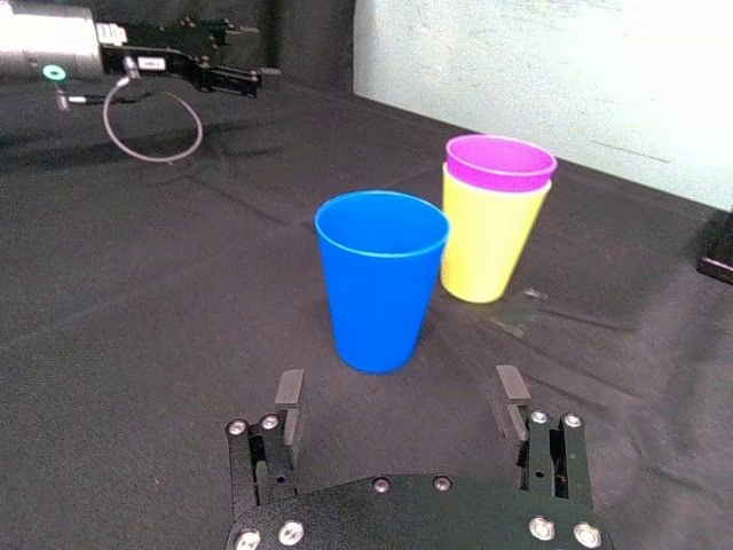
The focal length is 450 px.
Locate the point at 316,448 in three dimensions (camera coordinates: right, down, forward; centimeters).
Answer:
(-2.5, 7.6, 20.5)

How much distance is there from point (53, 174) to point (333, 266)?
37.7 centimetres

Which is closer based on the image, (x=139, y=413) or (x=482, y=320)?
(x=139, y=413)

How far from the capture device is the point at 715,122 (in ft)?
2.026

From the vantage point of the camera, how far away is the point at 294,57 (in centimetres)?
94.8

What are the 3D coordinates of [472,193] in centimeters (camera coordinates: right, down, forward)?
(5.6, -4.9, 24.8)

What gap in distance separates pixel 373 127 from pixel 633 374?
447 millimetres

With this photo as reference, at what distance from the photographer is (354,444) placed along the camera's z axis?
207mm

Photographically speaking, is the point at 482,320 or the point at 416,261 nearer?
the point at 416,261

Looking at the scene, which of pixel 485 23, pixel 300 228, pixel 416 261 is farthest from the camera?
pixel 485 23

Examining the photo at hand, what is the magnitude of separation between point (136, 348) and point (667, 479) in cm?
27.3

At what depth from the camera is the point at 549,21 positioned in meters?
0.727

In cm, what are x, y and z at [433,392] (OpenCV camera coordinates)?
(3.2, 5.7, 23.5)

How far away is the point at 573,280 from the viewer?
0.327 meters

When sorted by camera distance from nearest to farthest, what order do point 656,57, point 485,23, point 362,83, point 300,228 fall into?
point 300,228 < point 656,57 < point 485,23 < point 362,83

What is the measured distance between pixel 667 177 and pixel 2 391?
2.680 ft

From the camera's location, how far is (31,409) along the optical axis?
0.701 feet

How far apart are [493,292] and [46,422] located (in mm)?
253

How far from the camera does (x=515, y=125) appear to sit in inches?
32.95

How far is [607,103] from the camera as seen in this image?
2.325ft

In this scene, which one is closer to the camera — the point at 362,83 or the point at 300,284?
the point at 300,284

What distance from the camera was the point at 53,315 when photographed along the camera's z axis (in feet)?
0.878

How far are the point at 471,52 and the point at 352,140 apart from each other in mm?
450
